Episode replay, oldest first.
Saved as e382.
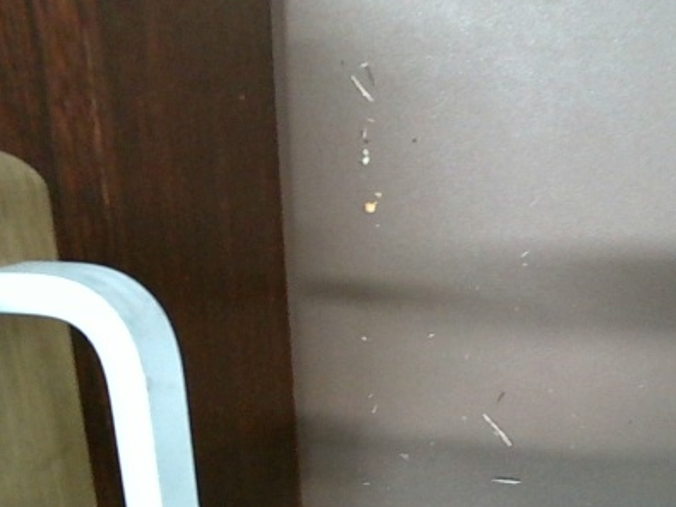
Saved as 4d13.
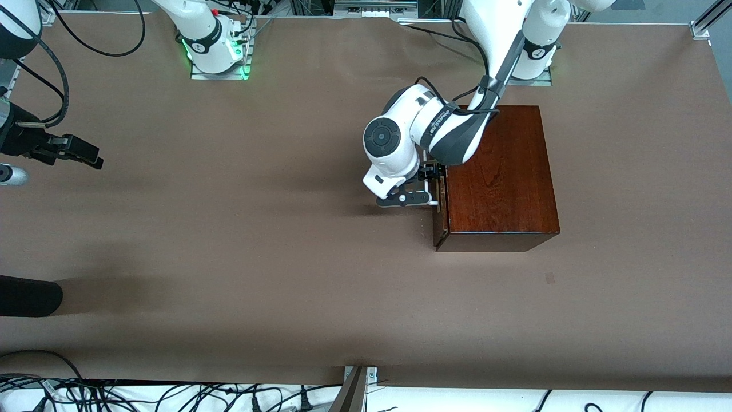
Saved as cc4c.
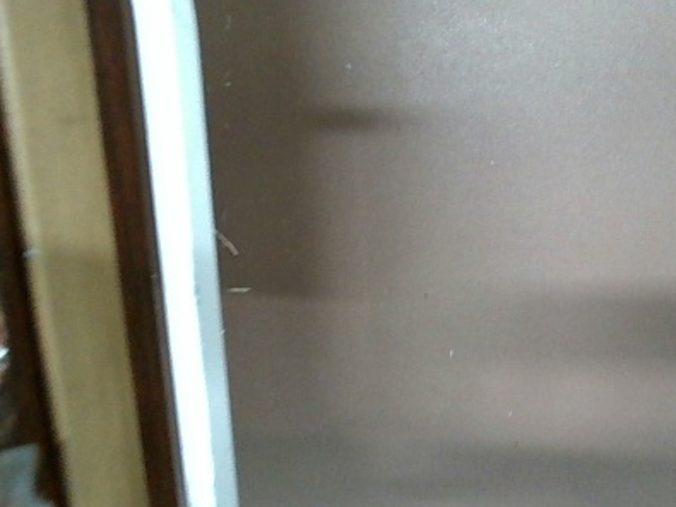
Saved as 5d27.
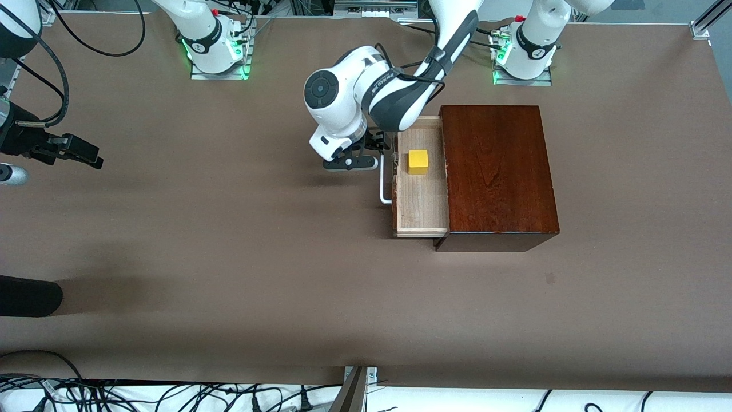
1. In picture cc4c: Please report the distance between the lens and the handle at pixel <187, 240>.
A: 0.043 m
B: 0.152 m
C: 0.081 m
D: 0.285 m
B
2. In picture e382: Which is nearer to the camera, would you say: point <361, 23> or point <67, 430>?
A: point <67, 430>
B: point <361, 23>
A
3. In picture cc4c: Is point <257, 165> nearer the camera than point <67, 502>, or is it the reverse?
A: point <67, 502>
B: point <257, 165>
A
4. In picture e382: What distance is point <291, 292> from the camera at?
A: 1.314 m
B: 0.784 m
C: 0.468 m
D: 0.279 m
D
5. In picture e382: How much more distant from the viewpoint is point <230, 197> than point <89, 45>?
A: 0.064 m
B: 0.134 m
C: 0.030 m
A
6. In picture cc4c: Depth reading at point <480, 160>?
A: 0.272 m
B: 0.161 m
A
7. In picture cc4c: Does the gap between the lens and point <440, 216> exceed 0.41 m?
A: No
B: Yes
A
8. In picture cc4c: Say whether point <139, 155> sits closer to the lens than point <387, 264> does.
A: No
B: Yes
B
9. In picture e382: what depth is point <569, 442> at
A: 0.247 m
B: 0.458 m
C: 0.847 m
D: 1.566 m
A
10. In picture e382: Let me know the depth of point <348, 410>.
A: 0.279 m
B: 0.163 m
A
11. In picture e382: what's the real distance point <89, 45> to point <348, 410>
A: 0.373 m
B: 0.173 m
B
